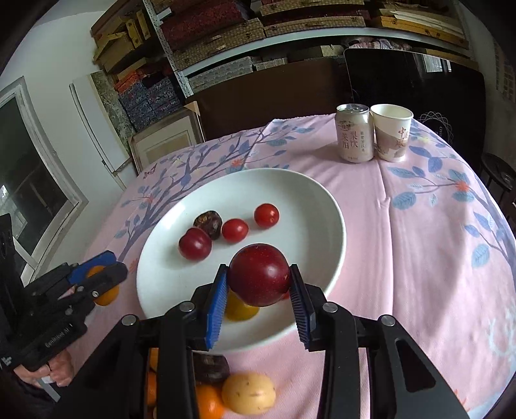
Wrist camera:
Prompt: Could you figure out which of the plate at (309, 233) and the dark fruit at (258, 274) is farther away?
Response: The plate

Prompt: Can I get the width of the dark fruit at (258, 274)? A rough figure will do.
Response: 3 cm

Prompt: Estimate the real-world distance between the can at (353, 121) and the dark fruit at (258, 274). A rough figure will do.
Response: 27 cm

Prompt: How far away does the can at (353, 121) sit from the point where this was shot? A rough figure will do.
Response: 24 cm

